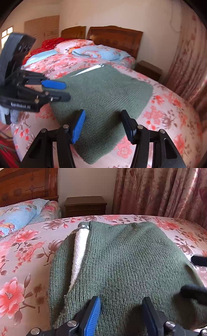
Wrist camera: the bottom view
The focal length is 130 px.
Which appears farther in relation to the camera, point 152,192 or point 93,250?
point 152,192

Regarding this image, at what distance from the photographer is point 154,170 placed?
694 millimetres

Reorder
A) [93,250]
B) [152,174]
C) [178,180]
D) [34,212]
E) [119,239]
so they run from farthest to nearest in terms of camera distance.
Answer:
[34,212], [152,174], [178,180], [119,239], [93,250]

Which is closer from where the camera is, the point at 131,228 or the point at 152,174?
the point at 131,228

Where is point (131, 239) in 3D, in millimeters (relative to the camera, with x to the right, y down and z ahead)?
(43, -20, 196)

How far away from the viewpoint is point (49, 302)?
123 millimetres

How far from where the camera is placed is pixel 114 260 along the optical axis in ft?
0.525

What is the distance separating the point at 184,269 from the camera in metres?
0.145

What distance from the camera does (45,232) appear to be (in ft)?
1.146

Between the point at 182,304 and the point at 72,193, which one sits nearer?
the point at 182,304

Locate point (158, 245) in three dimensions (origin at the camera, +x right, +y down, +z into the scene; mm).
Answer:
(84, -12, 182)

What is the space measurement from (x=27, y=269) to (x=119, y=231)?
7.96 inches

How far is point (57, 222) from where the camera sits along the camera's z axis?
0.402m

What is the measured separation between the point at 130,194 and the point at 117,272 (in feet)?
3.901

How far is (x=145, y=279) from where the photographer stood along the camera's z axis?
13.5 centimetres

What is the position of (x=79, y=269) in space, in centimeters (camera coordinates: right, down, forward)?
(-2.9, 2.0, 14.9)

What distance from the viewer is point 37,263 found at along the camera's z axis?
0.245 metres

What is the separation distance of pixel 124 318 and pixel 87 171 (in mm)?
1727

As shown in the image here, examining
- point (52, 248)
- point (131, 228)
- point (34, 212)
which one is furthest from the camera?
point (34, 212)

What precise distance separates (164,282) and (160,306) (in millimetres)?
31

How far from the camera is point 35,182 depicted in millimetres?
1231

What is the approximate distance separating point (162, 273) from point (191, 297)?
0.153ft

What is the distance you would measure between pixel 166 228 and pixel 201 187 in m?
0.396
